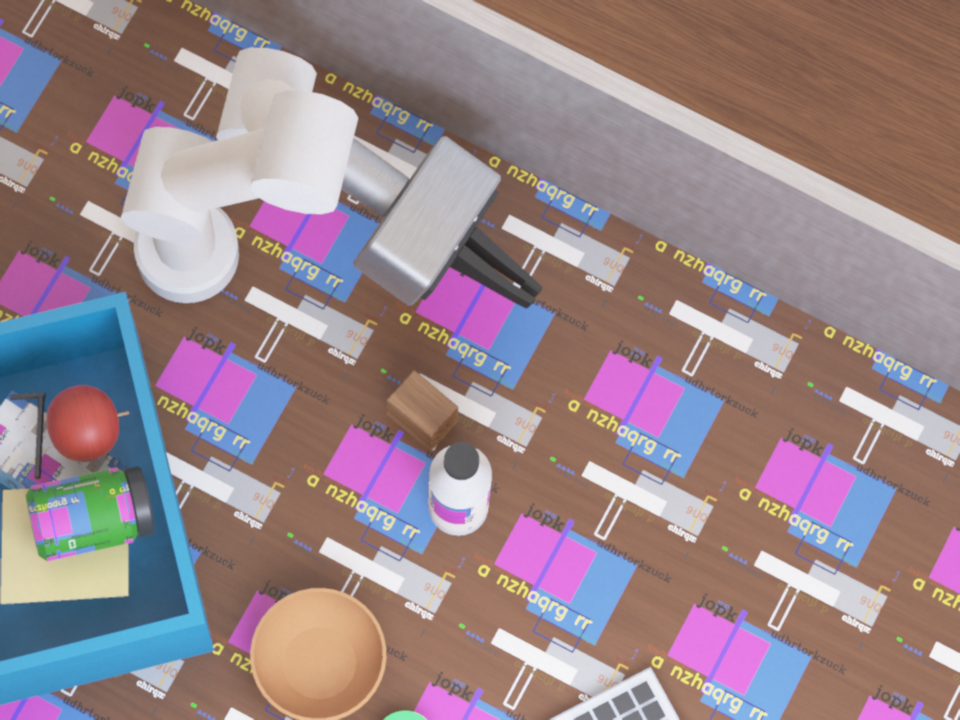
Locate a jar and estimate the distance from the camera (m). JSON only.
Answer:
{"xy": [89, 512], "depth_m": 2.433}

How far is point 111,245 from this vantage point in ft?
8.715

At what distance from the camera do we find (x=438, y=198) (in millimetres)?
2525

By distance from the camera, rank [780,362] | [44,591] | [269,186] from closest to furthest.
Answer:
[269,186] → [44,591] → [780,362]

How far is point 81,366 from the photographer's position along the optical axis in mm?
2620

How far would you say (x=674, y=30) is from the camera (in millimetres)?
3623

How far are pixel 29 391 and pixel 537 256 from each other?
0.474m

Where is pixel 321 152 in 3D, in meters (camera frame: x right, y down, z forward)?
(-0.125, -0.164, 2.301)

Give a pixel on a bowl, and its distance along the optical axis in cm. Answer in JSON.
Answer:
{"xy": [318, 655], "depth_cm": 254.8}

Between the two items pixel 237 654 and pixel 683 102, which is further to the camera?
pixel 683 102

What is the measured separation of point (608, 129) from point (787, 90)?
114.8cm

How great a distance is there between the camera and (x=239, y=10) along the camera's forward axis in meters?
2.687

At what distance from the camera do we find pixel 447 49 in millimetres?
2516

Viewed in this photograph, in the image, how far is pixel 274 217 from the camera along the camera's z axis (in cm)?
266.8

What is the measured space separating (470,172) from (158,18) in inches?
14.75

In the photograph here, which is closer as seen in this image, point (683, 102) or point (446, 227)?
point (446, 227)

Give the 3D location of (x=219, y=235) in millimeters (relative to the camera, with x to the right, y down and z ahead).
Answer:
(-234, -112, 2625)

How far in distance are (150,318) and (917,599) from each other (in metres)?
0.730

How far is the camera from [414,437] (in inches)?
102.67
